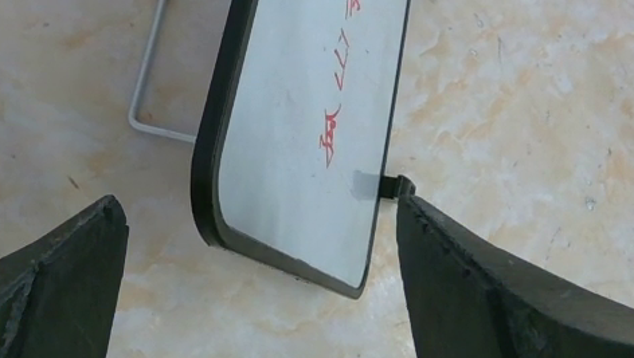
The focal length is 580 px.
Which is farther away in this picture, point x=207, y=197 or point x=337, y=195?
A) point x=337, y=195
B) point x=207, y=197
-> A)
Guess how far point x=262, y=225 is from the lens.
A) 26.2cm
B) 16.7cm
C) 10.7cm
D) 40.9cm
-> B)
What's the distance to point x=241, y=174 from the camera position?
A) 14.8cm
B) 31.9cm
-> A)
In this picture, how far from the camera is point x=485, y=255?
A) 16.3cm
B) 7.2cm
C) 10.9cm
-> C)
